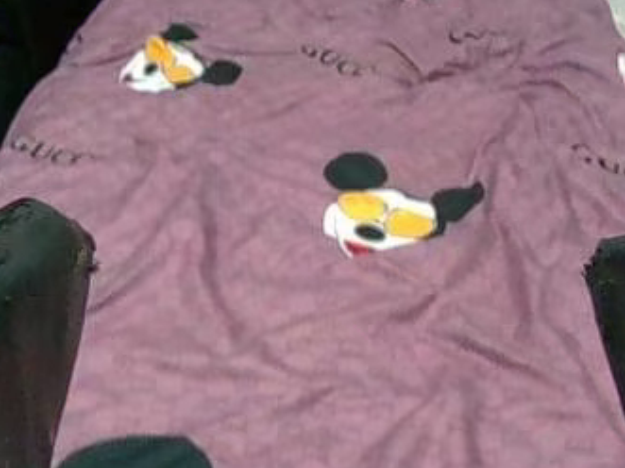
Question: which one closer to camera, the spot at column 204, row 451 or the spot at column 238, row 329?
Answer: spot at column 204, row 451

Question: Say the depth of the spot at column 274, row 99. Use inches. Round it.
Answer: 30

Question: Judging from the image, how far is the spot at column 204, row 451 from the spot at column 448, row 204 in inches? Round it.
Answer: 12

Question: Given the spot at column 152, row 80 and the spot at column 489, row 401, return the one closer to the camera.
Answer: spot at column 489, row 401

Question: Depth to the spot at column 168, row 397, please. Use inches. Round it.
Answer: 19

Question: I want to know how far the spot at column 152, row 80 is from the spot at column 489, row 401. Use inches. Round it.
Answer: 20

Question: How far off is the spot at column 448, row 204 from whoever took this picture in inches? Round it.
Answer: 25

